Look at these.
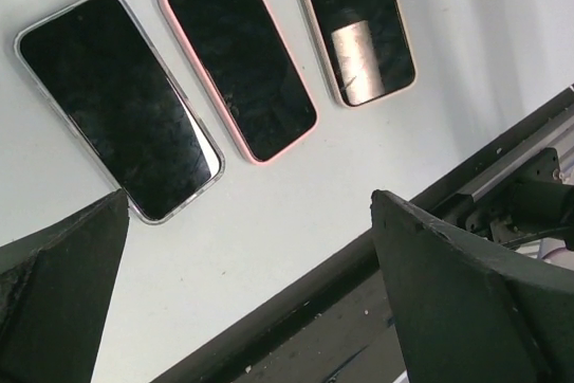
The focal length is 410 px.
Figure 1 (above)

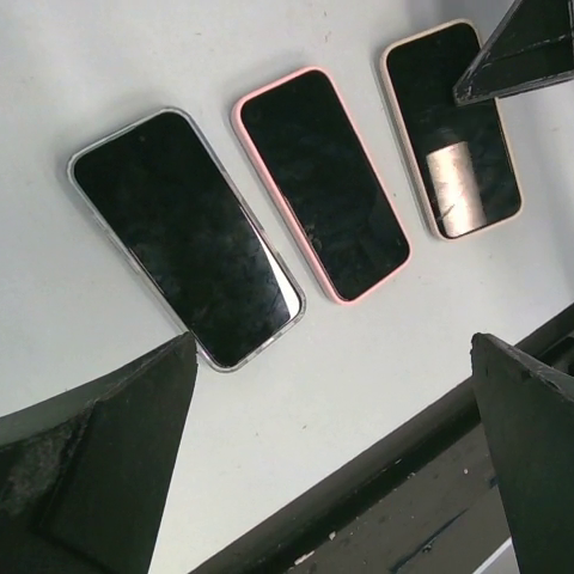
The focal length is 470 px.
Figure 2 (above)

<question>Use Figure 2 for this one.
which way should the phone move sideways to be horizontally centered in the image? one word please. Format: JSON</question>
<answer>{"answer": "right"}</answer>
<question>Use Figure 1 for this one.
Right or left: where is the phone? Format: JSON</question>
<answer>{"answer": "left"}</answer>
